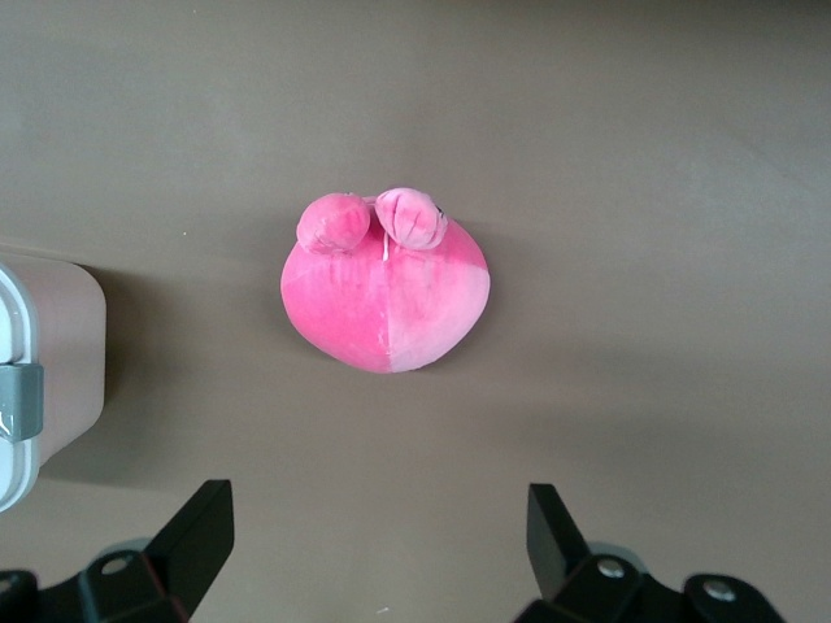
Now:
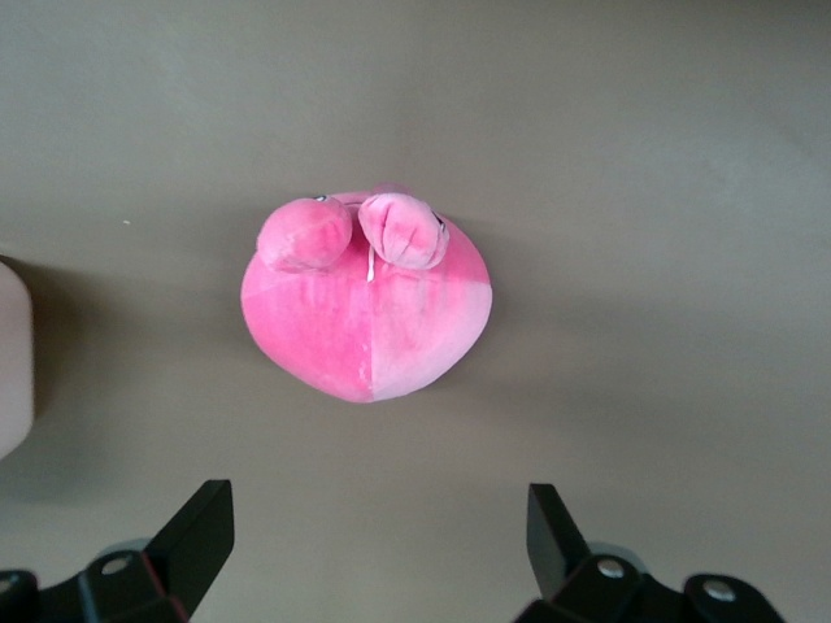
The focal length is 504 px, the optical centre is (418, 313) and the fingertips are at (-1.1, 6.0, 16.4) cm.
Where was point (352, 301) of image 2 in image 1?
[371, 278]
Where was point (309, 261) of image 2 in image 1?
[337, 240]
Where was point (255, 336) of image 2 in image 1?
[291, 318]
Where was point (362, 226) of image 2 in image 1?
[378, 214]
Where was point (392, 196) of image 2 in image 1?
[401, 190]
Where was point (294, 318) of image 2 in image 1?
[324, 296]
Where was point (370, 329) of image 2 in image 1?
[386, 299]
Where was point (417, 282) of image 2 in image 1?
[424, 262]
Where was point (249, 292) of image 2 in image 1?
[288, 279]
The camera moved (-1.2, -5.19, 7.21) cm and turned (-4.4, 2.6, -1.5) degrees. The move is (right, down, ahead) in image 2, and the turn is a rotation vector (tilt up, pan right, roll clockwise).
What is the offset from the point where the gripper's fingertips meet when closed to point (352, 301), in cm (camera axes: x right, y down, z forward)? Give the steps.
In image 1: (371, 278)
Lens distortion: small
Without the rotation = (371, 278) rotated by (4.4, -2.6, 1.5) degrees = (349, 237)
Disparity in y = 237 − 301 = -64 px
Pixels from centre = 237 − 313 = -76 px
Depth = (focal length × move down − pixels from centre × move ahead) ÷ disparity = (504 × (-5.19) − (-76) × 7.21) ÷ (-64) = (-2615.76 − (-547.96)) ÷ (-64) = -2067.8 ÷ (-64) = 32.3 cm
Right of the camera = (x − centre x) × depth ÷ focal length = (352 − 418) × 32.3 ÷ 504 = -4.2 cm
Down from the camera = (y − centre y) × depth ÷ focal length = (301 − 313) × 32.3 ÷ 504 = -0.8 cm
Offset = (right, down, depth) − fingertips = (-4.2, -0.8, 32.3) − (-1.1, 6.0, 16.4) = (-3.1, -6.8, 15.9) cm
Is that point where the fingertips would close? no
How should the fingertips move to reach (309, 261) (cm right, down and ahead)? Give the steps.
In image 1: (337, 240)
Lens distortion: small
Without the rotation = (337, 240) rotated by (4.4, -2.6, 1.5) degrees = (314, 197)
Disparity in y = 197 − 261 = -64 px
Pixels from centre = 197 − 313 = -116 px
Depth = (focal length × move down − pixels from centre × move ahead) ÷ disparity = (504 × (-5.19) − (-116) × 7.21) ÷ (-64) = (-2615.76 − (-836.36)) ÷ (-64) = -1779.4 ÷ (-64) = 27.8 cm
Right of the camera = (x − centre x) × depth ÷ focal length = (309 − 418) × 27.8 ÷ 504 = -6.0 cm
Down from the camera = (y − centre y) × depth ÷ focal length = (261 − 313) × 27.8 ÷ 504 = -2.9 cm
Offset = (right, down, depth) − fingertips = (-6.0, -2.9, 27.8) − (-1.1, 6.0, 16.4) = (-4.9, -8.9, 11.4) cm
Is that point where the fingertips would close? no
